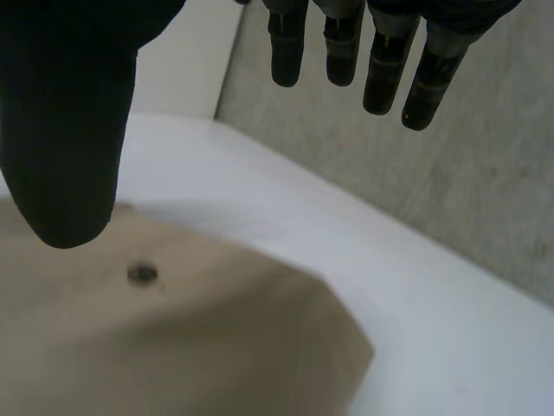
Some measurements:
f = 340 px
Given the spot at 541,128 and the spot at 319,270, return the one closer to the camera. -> spot at 319,270
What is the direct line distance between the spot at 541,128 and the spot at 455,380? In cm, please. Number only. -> 41.5
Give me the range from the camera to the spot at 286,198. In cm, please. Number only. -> 60.1
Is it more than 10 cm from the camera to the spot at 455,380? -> Yes.
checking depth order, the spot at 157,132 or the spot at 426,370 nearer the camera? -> spot at 426,370
